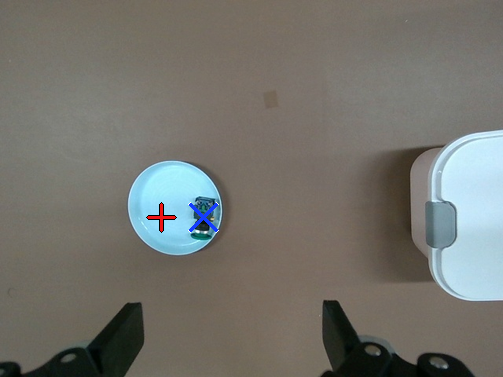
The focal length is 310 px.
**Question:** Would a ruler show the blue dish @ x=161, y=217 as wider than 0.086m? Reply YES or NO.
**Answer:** YES

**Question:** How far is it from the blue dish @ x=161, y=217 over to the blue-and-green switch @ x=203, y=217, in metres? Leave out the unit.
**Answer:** 0.095

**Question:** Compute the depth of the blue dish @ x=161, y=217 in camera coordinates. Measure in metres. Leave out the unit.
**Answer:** 0.600

